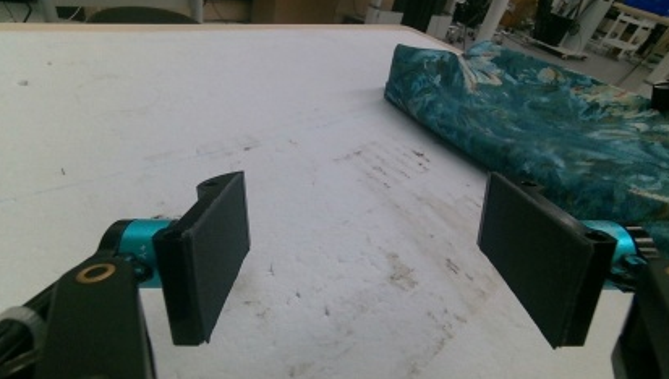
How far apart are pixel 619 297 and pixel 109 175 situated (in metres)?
0.280

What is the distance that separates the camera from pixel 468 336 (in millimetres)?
152

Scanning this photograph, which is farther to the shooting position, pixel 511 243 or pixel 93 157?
pixel 93 157

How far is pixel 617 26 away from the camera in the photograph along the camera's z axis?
3.291 m

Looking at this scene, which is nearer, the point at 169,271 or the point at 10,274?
the point at 169,271

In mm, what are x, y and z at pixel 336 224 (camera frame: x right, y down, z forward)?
(1, 18, 187)

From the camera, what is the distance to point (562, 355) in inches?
6.09

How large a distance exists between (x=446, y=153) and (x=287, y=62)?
183mm

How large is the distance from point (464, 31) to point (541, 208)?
128.84 inches

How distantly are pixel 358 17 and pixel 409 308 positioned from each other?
2989 mm

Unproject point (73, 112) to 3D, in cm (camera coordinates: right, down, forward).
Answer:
(-15.9, -4.7, 21.2)

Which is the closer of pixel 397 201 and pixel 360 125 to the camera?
pixel 397 201

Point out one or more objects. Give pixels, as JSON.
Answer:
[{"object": "cloth", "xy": [556, 119]}]

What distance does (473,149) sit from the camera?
26.6cm

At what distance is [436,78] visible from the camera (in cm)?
30.3

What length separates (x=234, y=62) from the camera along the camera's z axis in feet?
1.057

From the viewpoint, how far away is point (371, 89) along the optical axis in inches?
13.57

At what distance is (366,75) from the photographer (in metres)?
0.374
